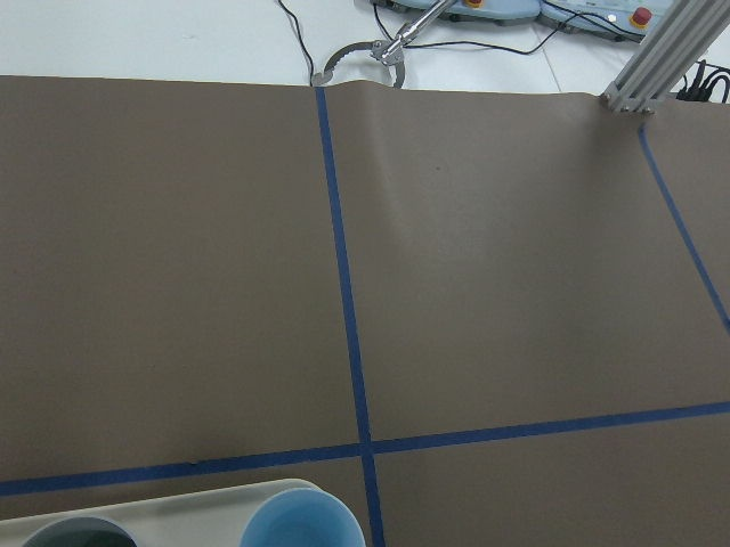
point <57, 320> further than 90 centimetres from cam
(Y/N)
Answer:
N
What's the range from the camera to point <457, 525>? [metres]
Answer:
0.415 metres
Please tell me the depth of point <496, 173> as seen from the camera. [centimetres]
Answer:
59.0 centimetres
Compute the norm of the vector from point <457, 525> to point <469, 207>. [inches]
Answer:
12.1 inches
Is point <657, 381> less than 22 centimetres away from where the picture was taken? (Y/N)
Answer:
N
